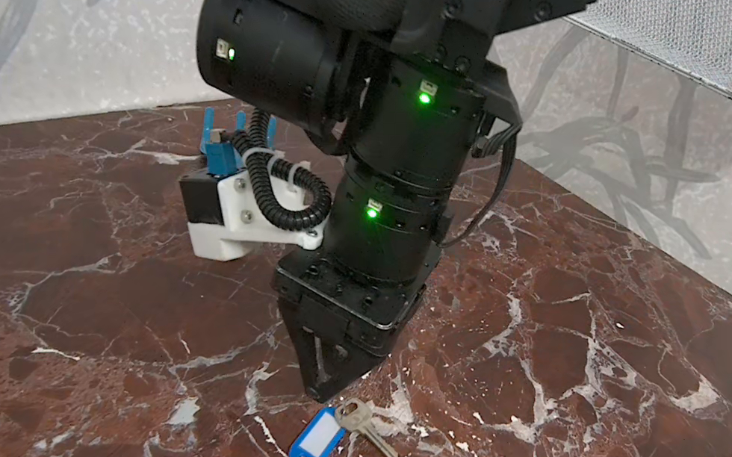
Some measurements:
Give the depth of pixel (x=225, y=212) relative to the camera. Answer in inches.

11.8 in

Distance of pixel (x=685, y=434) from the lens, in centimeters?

37.3 cm

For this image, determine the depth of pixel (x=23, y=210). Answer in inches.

18.1 in

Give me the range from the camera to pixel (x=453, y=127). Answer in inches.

8.9 in

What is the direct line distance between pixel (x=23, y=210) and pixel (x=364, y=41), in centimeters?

35.9 cm

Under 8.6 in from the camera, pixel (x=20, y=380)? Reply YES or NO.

NO

